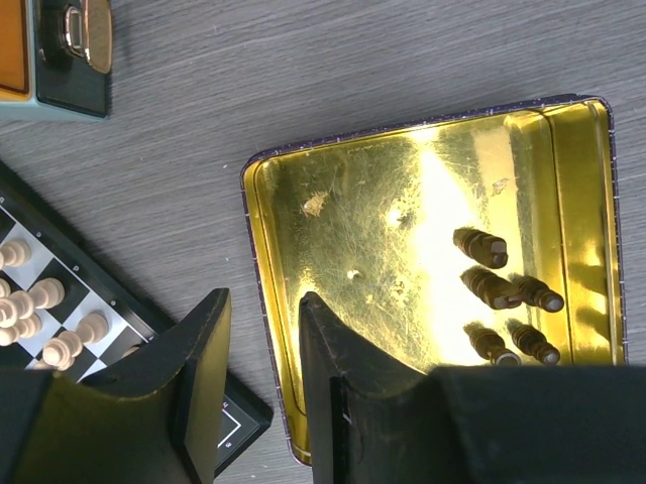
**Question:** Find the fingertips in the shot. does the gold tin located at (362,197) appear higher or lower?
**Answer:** higher

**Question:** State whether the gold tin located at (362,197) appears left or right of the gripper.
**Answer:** right

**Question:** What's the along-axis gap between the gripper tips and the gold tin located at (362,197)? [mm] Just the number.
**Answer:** 106

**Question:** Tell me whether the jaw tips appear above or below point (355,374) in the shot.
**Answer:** above

